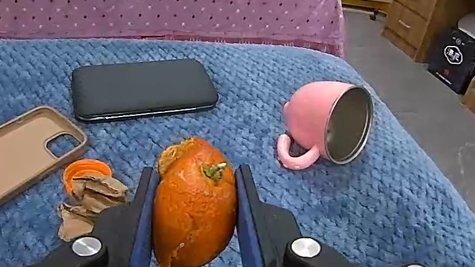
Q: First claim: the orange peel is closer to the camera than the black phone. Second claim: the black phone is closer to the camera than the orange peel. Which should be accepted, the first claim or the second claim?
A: the first claim
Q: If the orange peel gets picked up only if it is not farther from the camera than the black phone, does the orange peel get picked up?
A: yes
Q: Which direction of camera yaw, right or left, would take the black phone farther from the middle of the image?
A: right
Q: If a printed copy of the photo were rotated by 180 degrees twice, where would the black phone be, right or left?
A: left
